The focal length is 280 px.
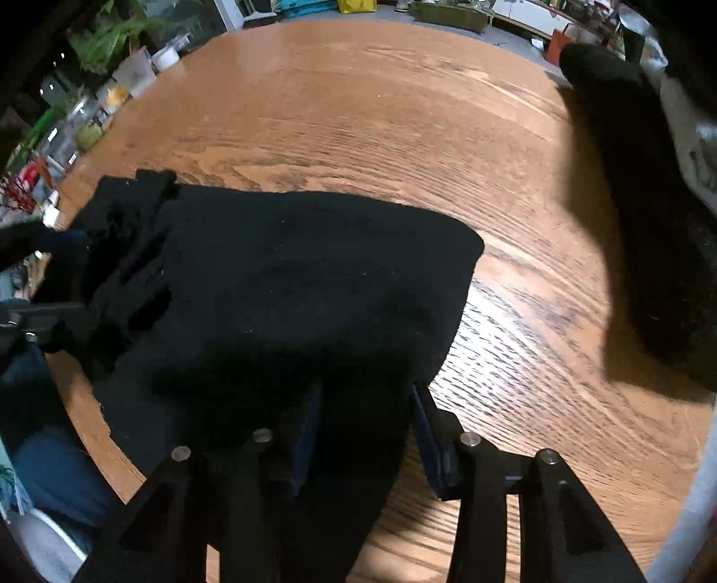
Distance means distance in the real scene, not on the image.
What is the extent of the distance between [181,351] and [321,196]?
0.395ft

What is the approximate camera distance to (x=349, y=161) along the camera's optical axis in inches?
6.77

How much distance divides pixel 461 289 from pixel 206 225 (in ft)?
0.507

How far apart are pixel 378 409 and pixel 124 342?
163 mm

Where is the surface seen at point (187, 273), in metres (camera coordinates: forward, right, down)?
(0.143, -0.101, -0.022)

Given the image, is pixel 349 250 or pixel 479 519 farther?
pixel 349 250

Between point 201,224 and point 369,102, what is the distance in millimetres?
167

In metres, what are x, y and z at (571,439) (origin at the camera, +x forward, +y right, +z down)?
(0.124, 0.139, 0.083)

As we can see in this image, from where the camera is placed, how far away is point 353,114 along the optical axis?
184 mm

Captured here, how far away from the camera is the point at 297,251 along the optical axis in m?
0.142

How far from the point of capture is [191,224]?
150 millimetres

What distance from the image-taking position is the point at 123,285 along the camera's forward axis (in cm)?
13.9

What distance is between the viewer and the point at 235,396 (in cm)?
12.8

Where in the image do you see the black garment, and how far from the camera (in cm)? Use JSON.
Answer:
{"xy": [305, 278], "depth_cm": 13.9}

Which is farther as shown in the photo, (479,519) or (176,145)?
(176,145)

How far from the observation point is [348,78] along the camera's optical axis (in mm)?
198

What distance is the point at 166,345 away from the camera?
5.27 inches
